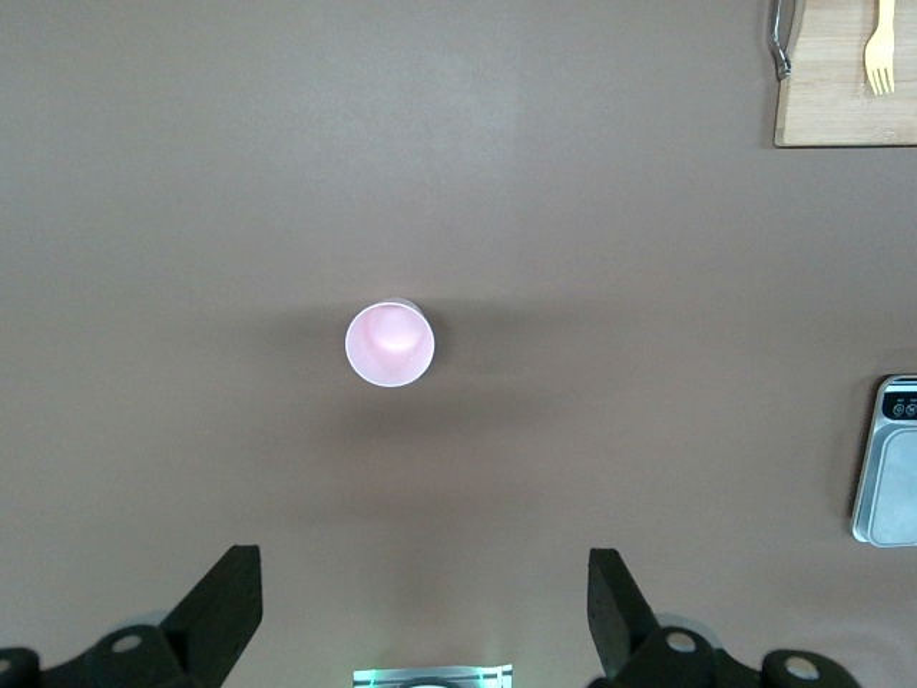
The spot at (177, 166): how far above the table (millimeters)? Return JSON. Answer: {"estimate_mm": 0}
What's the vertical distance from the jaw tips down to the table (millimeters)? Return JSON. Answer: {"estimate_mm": 401}
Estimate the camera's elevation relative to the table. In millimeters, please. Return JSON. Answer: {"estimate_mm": 544}
